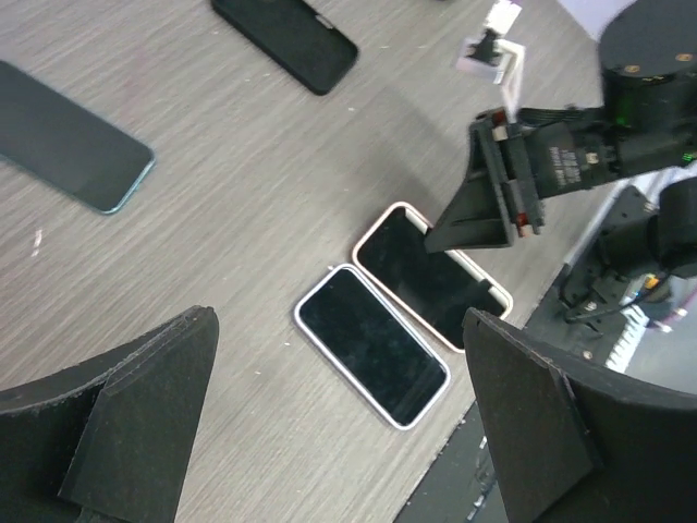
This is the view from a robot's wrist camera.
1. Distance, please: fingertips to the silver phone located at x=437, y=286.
11.4 in
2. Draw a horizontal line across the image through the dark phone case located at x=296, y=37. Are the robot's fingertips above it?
no
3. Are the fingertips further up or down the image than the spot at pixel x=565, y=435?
up
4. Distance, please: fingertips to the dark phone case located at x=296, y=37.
15.3 in
